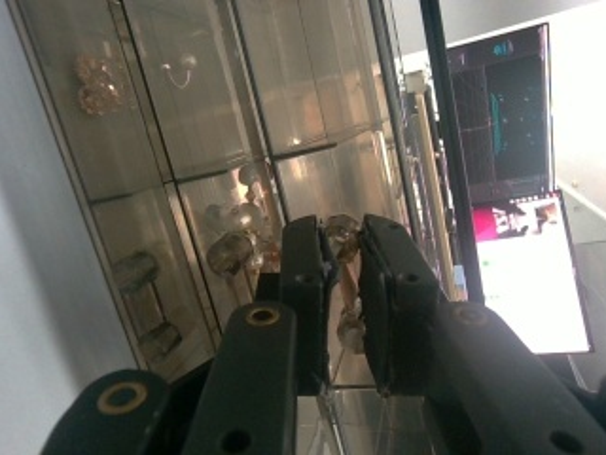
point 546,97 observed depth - 140.9 cm
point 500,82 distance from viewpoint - 141.6 cm
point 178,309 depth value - 11.7 cm
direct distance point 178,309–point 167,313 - 0.4 cm
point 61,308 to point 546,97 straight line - 164.7 cm
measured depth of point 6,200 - 11.5 cm
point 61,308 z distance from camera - 12.6 cm
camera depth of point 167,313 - 11.8 cm
